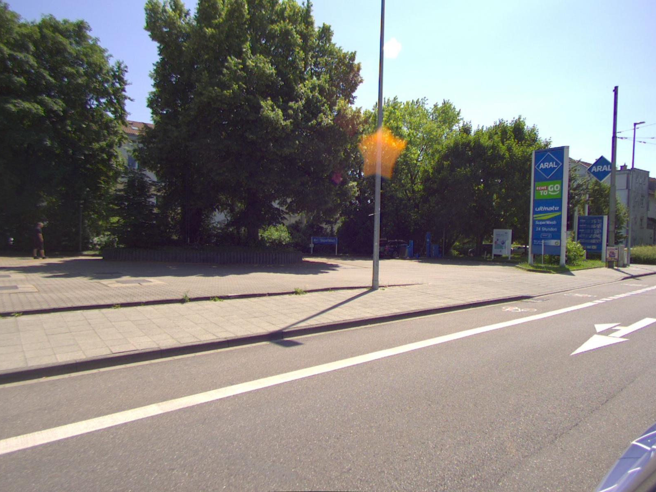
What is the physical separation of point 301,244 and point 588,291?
25.3m

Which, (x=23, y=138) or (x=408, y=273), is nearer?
(x=408, y=273)

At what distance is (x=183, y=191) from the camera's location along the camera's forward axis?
2570 centimetres

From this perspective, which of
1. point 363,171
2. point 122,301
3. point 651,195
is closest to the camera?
point 122,301

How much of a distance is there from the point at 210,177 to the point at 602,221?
27.7 m

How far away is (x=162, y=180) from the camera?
23457mm

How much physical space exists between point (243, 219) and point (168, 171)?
511 centimetres

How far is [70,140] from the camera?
24.5 meters

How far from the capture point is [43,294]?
30.5ft

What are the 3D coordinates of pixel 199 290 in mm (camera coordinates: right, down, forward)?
(-3374, 1126, 10602)

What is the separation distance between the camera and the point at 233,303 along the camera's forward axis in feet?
28.0

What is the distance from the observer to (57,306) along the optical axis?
7881 mm

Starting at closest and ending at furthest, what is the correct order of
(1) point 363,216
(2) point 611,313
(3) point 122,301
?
(3) point 122,301 → (2) point 611,313 → (1) point 363,216

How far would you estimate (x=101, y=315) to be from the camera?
6819mm

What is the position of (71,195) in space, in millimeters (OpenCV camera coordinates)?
(-17297, -3264, 26960)

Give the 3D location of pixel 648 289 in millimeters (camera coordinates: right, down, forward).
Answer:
(11898, 1542, 15414)

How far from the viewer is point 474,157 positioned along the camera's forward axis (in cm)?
3073

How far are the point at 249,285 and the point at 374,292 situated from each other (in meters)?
3.67

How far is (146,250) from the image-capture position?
69.8 feet

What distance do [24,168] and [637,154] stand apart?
42138 mm

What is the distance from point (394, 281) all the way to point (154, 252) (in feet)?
44.4

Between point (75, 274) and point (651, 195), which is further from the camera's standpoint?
point (651, 195)

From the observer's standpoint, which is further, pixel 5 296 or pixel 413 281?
pixel 413 281
